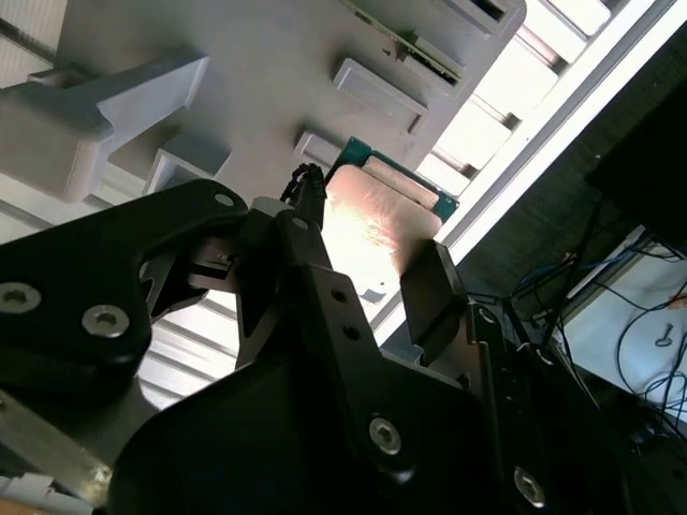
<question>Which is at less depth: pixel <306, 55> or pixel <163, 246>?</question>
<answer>pixel <163, 246></answer>
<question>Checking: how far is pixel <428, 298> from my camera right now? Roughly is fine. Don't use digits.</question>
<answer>fourteen centimetres</answer>
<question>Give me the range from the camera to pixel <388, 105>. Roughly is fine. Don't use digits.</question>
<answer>twenty-four centimetres</answer>
